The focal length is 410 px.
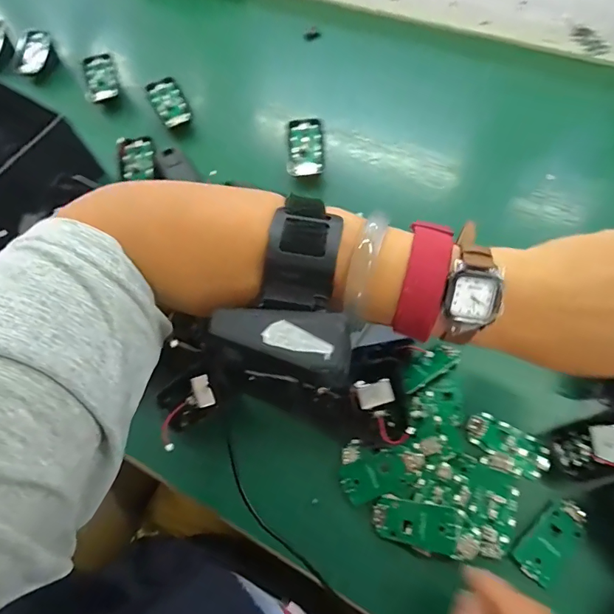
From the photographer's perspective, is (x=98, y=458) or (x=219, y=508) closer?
(x=98, y=458)

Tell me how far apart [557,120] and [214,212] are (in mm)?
634

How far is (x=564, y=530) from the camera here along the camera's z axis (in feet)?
1.03

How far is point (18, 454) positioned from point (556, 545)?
1.171 feet

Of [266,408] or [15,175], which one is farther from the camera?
[15,175]

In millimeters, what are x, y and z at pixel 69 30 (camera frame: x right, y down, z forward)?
(-710, -827, 1226)

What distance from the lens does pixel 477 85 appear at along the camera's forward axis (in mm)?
668

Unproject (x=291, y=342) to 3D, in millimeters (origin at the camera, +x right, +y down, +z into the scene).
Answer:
(-7, 16, 191)

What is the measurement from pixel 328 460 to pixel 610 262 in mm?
251

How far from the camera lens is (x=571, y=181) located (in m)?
0.63

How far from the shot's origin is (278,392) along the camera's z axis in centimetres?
36.4

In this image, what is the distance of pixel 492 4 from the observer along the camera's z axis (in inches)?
24.47

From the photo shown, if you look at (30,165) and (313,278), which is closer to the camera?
(313,278)

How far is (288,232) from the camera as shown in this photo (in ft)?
0.65

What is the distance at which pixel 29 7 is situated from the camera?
44.65 inches

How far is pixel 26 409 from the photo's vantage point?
0.15m

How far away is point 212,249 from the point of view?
20.5 cm

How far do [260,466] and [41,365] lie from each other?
0.752 ft

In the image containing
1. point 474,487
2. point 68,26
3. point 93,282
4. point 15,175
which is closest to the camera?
point 93,282

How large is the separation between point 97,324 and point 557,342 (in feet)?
0.72

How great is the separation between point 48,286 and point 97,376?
0.144 ft

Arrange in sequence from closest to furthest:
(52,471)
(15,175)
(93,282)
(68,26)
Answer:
(52,471)
(93,282)
(15,175)
(68,26)

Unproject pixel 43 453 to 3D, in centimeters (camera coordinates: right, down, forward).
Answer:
(-10.0, 5.6, 15.6)
